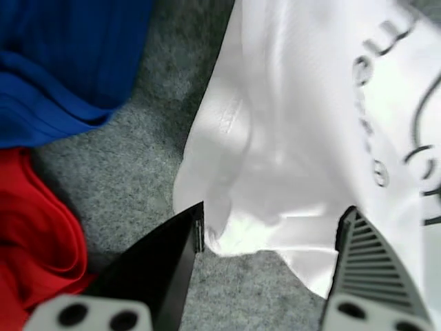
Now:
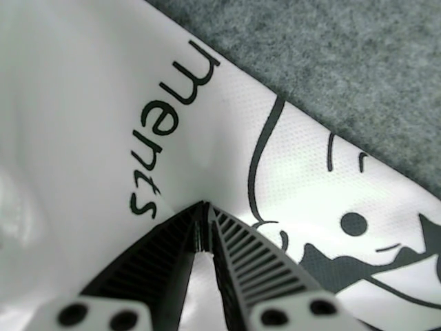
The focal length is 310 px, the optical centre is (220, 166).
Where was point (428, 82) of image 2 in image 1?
out of view
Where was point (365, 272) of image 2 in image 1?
out of view
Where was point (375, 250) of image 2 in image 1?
out of view
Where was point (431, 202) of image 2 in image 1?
out of view
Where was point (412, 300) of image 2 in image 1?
out of view
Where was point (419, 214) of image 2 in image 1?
out of view
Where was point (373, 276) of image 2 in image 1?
out of view
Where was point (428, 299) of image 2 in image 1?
out of view
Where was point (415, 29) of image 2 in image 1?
out of view
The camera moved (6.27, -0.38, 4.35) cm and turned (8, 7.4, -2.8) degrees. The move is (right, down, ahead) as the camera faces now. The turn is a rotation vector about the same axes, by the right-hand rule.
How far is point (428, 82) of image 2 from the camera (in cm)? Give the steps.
In image 1: out of view, so can't triangulate
Depth ≈ 12.1 cm
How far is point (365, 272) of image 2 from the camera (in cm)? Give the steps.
In image 1: out of view, so can't triangulate
Depth ≈ 14.9 cm
